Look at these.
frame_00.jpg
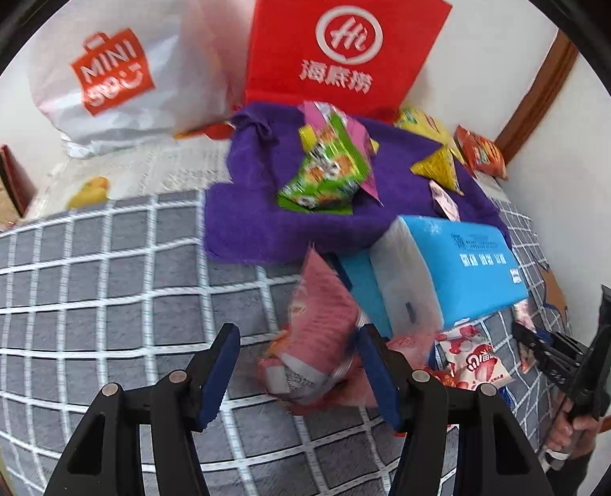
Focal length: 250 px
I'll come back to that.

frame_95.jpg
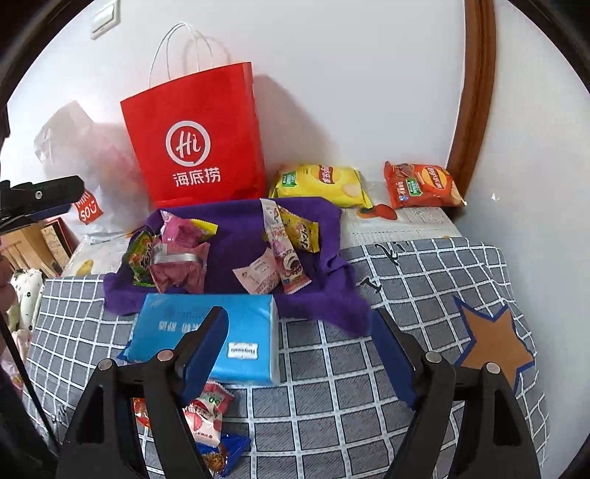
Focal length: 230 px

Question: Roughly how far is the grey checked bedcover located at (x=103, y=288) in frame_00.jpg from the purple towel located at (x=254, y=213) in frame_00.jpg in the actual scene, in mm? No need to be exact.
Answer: About 128 millimeters apart.

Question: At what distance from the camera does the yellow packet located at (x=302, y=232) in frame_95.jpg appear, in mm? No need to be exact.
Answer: 321 millimeters, roughly.

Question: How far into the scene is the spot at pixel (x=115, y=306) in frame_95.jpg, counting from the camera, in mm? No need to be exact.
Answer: Maybe 240 millimeters.

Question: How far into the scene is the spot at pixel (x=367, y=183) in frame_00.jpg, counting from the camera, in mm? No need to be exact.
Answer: About 230 millimeters from the camera.

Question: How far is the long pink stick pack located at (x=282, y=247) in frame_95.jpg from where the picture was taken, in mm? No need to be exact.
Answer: 282 millimeters, roughly.

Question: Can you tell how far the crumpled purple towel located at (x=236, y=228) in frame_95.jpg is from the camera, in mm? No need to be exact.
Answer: Around 379 millimeters.

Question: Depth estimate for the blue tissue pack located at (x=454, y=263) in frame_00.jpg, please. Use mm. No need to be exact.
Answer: I'd estimate 151 millimeters.

